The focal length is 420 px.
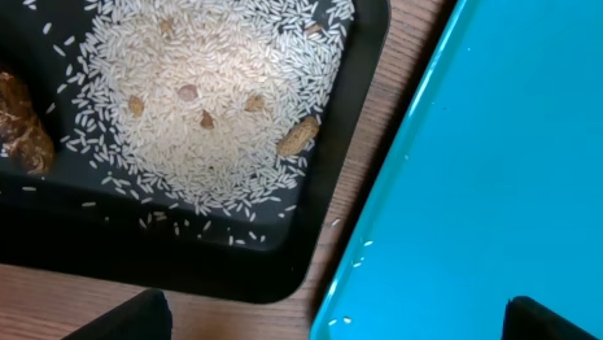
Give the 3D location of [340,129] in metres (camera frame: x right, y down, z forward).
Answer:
(0.021, -0.022, 0.223)

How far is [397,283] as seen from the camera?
0.950 ft

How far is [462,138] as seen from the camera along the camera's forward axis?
0.831 ft

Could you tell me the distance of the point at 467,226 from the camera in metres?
0.276

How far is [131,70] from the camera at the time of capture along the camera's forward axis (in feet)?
0.732

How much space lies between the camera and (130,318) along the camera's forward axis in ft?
0.266

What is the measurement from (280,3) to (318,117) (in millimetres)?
65

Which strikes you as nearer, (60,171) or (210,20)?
(210,20)

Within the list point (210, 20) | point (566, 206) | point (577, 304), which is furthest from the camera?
point (577, 304)

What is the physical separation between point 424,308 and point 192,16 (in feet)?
0.798

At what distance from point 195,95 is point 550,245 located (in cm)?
25.9

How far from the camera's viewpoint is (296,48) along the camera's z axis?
0.228 meters

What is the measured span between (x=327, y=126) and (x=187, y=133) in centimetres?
7.7

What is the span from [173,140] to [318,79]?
87 millimetres

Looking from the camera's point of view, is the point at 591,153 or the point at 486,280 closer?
the point at 591,153

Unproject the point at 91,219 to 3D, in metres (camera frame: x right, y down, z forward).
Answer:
(-0.122, 0.029, 0.258)

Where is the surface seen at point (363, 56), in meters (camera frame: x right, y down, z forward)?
(0.032, -0.058, 0.213)

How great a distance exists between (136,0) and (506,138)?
22.4 cm

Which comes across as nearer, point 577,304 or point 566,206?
point 566,206

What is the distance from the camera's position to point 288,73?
23.2 cm

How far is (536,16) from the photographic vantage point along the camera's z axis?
228mm

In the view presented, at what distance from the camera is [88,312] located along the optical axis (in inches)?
11.22

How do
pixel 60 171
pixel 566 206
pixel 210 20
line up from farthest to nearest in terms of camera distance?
pixel 566 206, pixel 60 171, pixel 210 20
